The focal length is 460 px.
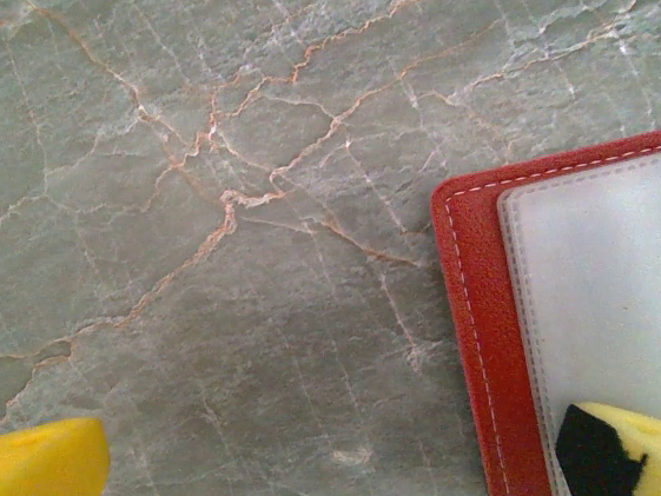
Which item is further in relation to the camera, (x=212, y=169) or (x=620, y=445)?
(x=212, y=169)

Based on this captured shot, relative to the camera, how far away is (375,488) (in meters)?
0.106

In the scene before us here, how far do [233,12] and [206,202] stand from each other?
0.042 metres

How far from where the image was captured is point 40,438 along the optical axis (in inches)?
3.09

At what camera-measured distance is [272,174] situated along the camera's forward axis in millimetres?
104

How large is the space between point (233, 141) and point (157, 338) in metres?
0.050

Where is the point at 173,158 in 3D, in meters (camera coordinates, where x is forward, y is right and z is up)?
(0.106, -0.036, 0.021)

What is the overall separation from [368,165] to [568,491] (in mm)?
82

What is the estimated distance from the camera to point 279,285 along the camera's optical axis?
0.105 metres

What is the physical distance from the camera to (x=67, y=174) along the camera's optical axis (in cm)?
10.9

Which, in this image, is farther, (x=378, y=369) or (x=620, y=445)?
(x=378, y=369)

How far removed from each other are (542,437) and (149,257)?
0.317 ft

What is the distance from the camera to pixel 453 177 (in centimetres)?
9.8

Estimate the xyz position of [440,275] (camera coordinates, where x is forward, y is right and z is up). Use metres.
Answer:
(0.101, 0.024, -0.006)

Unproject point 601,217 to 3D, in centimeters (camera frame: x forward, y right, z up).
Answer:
(8.9, 5.2, 0.6)

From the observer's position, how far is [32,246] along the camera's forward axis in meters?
0.112

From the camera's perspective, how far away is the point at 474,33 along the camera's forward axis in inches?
3.80

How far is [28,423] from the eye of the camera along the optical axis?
0.116 metres

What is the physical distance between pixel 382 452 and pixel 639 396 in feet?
0.179
